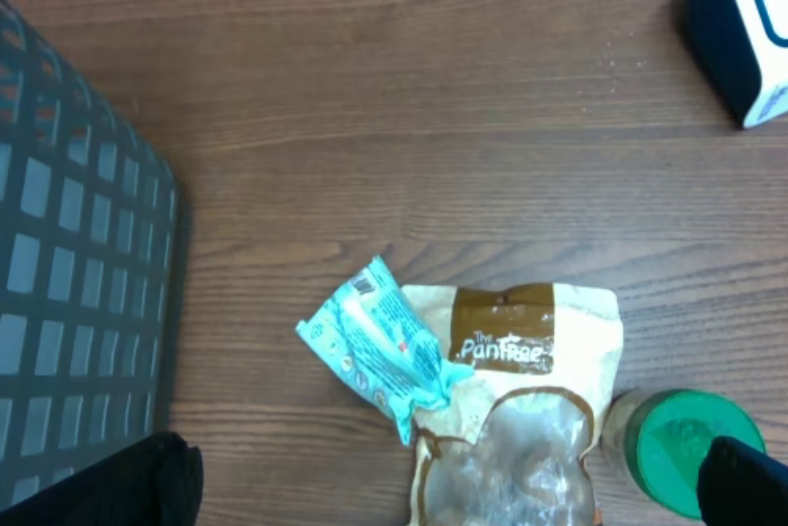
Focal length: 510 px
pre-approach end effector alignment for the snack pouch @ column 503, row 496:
Right 4.1 cm / down 18.3 cm.
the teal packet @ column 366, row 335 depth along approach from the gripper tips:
21.5 cm.
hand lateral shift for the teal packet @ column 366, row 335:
Left 4.5 cm.
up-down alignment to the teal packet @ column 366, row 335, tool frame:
Down 10.5 cm.
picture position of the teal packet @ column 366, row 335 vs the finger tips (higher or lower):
Higher.
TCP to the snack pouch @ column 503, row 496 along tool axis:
15.2 cm.
